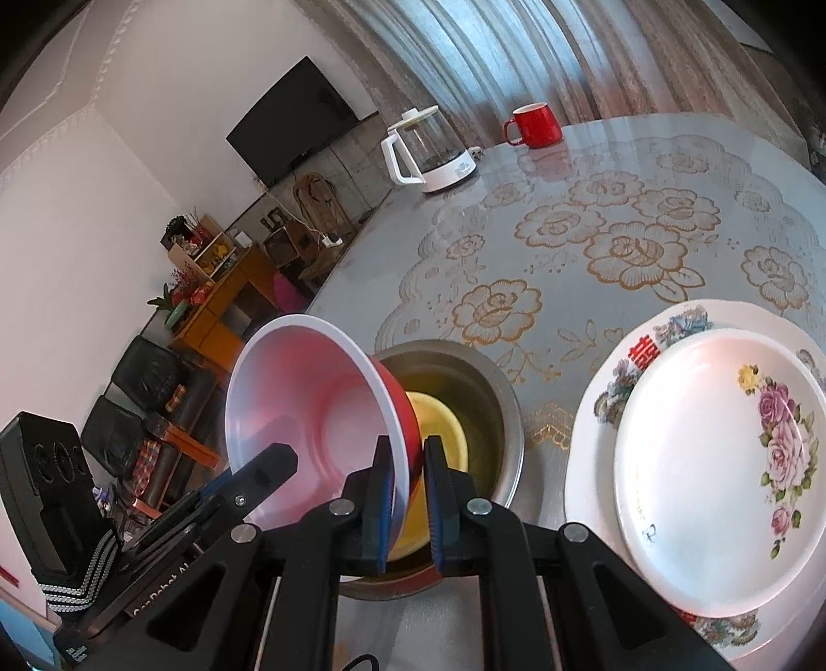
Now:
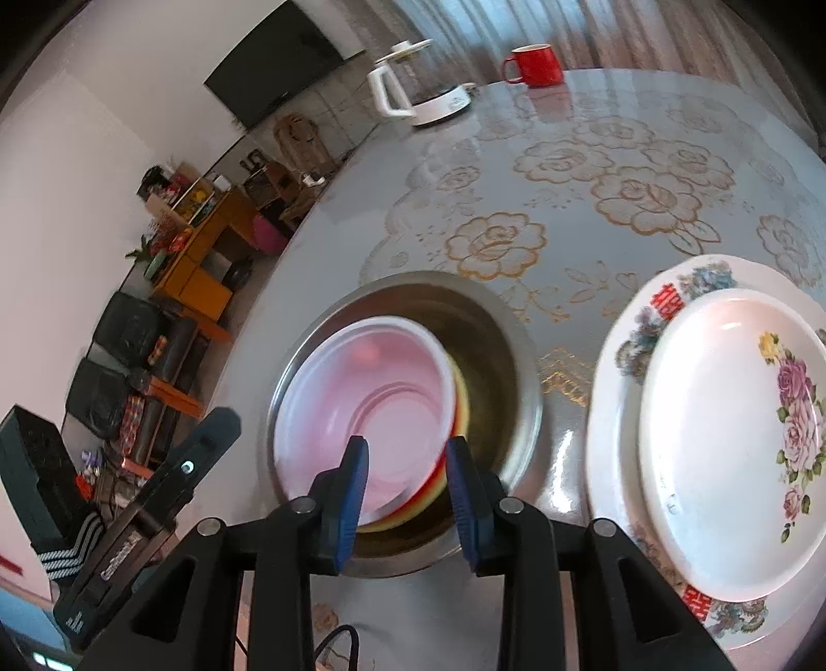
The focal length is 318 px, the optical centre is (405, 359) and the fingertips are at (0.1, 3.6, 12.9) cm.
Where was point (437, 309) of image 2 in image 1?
[441, 373]
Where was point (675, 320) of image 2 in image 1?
[650, 367]
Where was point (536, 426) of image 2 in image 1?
[520, 471]
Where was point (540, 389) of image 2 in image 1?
[526, 438]
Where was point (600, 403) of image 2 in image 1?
[578, 449]
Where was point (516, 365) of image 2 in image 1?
[504, 419]
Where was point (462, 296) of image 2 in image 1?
[460, 359]
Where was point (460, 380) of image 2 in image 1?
[460, 434]
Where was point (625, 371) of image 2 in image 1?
[603, 419]
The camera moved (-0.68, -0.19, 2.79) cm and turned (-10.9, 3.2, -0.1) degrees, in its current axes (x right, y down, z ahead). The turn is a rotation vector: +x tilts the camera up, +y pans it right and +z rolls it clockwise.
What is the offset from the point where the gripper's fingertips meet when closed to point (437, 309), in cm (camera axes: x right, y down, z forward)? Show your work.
Same point in image 1: (441, 373)
Lens distortion: small
With the camera's turn undone = (441, 373) rotated by (10.9, -3.2, 0.1) degrees = (423, 312)
Disparity in x = 423 - 437 = -14 px
Pixels from centre = 423 - 405 = 18 px
Depth = (focal length * move right - pixels from centre * move ahead) / disparity = (318 * (-0.68) - 18 * 2.79) / (-14) = (-216.24 - 50.22) / (-14) = -266.46 / (-14) = 19.0 cm
Right of the camera = (x - centre x) * depth / focal length = (437 - 405) * 19.0 / 318 = 1.9 cm
Down from the camera = (y - centre y) * depth / focal length = (309 - 359) * 19.0 / 318 = -3.0 cm
Offset = (right, down, depth) - fingertips = (1.9, -3.0, 19.0) - (0.1, 3.6, 12.9) = (1.8, -6.6, 6.1) cm
Between the fingers? no
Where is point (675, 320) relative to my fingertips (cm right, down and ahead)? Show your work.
Same point in image 1: (650, 367)
Lens distortion: too large to triangulate
Depth: about 11.2 cm
Right of the camera: about 13.1 cm
Down from the camera: about -1.9 cm
Offset = (right, down, depth) - fingertips = (13.1, -1.9, 11.2) - (0.1, 3.6, 12.9) = (13.0, -5.5, -1.7) cm
Between the fingers? no
